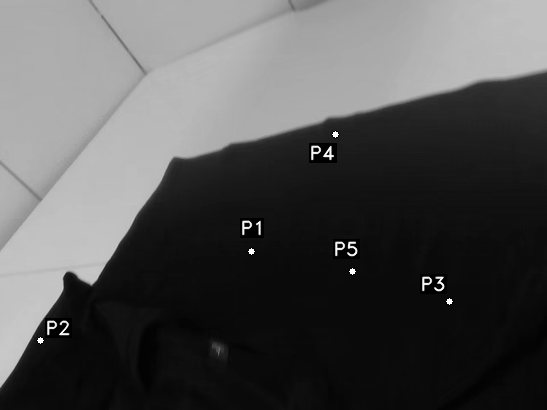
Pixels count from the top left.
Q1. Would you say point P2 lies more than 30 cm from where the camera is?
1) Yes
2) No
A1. 1

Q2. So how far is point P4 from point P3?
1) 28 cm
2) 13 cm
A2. 1

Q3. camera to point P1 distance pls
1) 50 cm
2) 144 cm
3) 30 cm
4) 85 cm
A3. 1

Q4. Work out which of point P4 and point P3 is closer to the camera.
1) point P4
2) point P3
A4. 2

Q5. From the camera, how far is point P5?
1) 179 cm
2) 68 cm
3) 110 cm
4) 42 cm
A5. 4

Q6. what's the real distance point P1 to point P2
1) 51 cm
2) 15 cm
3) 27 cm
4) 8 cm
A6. 3

